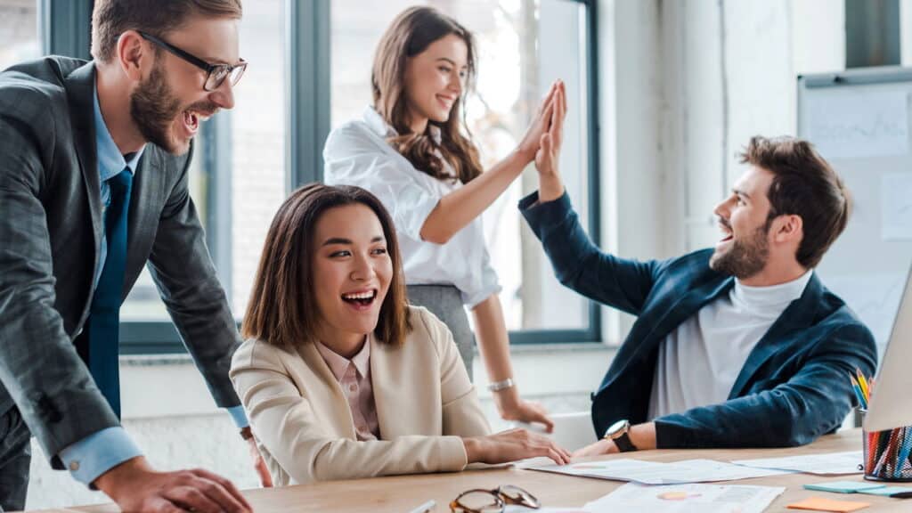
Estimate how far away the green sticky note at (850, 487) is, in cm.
136.7
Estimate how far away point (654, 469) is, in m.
1.510
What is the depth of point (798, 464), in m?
1.631
